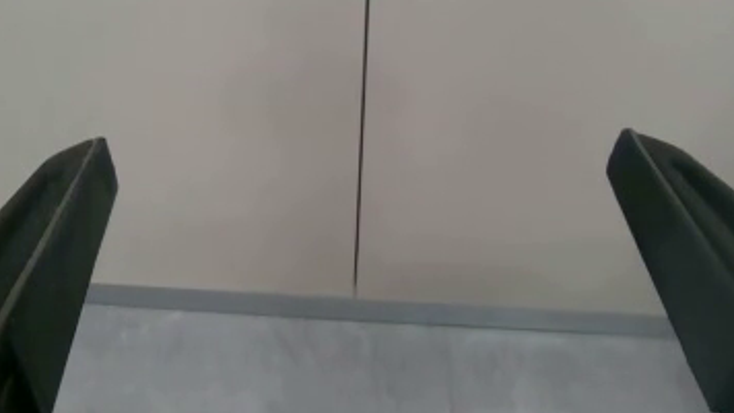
Is the surface at column 83, row 126 further away from the camera than the surface at column 419, row 294? Answer yes or no. no
How far back from the lens is the surface at column 662, row 34? A rough figure will do. Don't use digits. fifty-five centimetres
the depth at the surface at column 314, row 316? A rough figure will do. Don't use digits. eighty-nine centimetres
